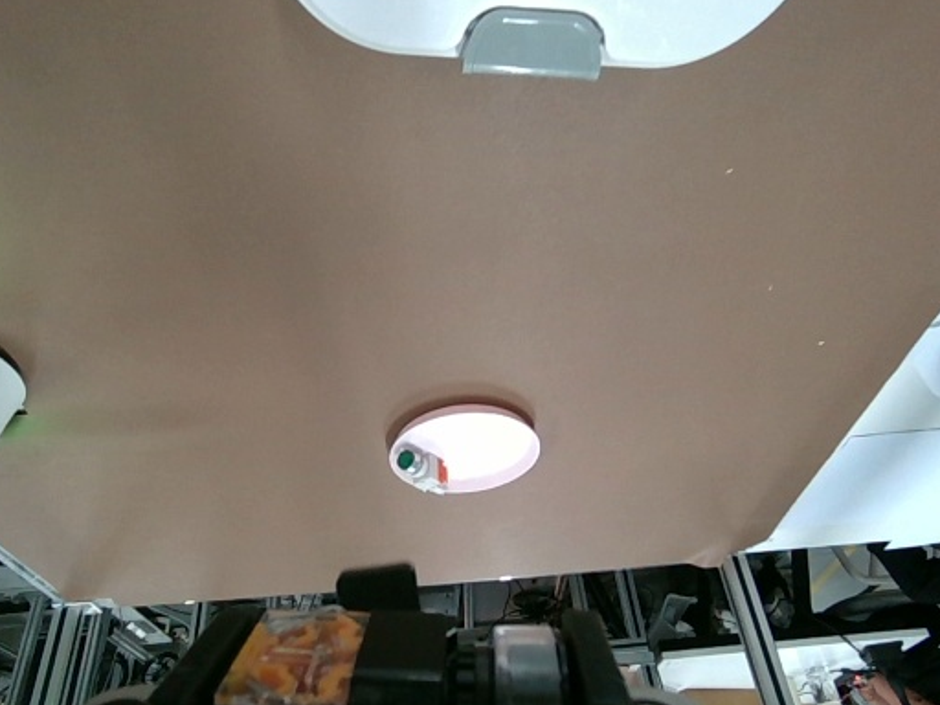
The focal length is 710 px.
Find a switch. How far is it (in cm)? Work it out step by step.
Pixel: (296, 665)
Opposite edges: (242, 650), (354, 671)
Apparent size = √((354 − 242)² + (671 − 650)²) = 114 px
Physical size ≈ 2.2 cm
Depth = focal length × physical size / apparent size = 710 × 2.2 / 114 = 13.7 cm
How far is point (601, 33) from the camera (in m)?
0.315
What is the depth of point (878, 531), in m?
1.212
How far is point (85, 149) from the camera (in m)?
0.510
